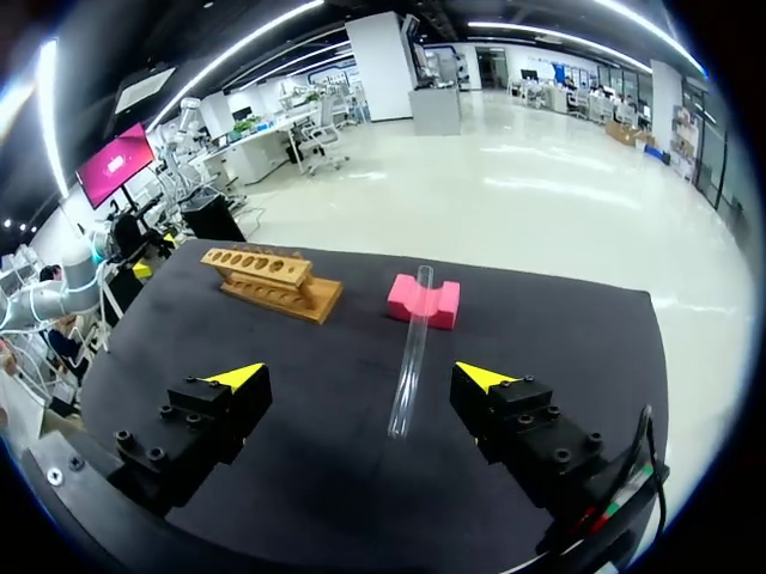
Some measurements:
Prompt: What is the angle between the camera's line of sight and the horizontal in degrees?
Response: 46 degrees.

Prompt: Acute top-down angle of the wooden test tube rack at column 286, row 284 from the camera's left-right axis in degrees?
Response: 20 degrees.

